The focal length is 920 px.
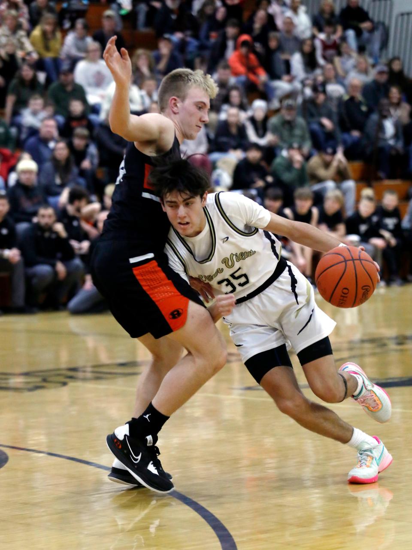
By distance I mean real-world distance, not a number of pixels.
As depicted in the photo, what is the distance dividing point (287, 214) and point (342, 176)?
2953 mm

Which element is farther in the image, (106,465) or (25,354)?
(25,354)

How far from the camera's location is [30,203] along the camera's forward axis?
512 inches

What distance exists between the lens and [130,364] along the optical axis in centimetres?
816

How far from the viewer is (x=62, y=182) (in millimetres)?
13570

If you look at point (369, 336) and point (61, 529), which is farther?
point (369, 336)

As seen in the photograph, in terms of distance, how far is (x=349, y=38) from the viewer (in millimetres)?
21031

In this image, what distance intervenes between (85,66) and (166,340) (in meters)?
11.6

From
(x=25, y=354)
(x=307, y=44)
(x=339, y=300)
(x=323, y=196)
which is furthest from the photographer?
(x=307, y=44)

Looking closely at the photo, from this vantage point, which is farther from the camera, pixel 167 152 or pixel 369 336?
pixel 369 336

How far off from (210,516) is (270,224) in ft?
4.48

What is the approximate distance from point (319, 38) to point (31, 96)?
27.5 ft

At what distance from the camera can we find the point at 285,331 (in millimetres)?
4480

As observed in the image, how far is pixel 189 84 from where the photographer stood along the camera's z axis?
4.38m

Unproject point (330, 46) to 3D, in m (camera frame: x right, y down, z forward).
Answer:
(2.76, -5.04, 20.36)

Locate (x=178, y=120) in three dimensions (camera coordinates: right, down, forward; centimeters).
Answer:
(-13, -74, 440)

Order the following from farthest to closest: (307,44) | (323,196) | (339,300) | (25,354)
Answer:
(307,44) → (323,196) → (25,354) → (339,300)

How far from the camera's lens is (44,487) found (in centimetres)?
433

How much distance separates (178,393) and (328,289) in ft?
2.89

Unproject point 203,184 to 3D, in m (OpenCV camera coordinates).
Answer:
(-0.01, -0.41, 4.15)

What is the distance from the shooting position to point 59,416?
19.6ft

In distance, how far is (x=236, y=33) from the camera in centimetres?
1814

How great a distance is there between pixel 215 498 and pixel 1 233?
884cm
